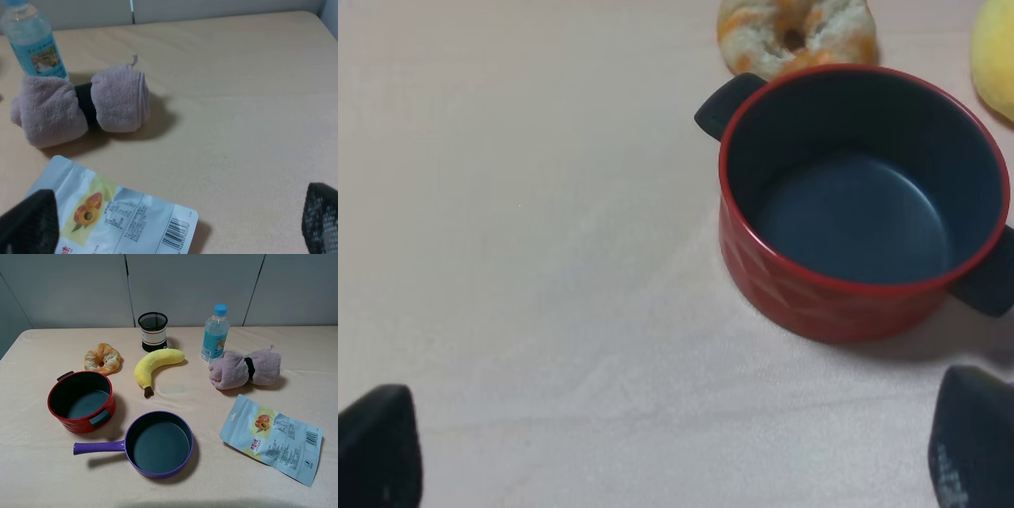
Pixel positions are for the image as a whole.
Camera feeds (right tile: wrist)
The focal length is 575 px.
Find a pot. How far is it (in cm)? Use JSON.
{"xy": [864, 205], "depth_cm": 37.9}
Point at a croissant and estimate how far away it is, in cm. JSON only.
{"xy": [798, 20], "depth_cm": 43.9}
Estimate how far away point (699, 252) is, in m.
0.371
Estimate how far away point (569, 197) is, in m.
0.400
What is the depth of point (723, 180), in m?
0.319
